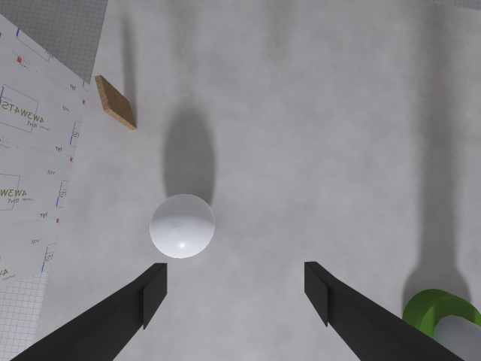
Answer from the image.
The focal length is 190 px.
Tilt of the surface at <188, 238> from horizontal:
25 deg
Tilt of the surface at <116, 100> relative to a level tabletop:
90 deg
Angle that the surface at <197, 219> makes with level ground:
39 deg
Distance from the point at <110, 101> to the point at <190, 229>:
6.1 inches
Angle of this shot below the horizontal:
84 deg
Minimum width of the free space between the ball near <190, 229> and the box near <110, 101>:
4.1 inches
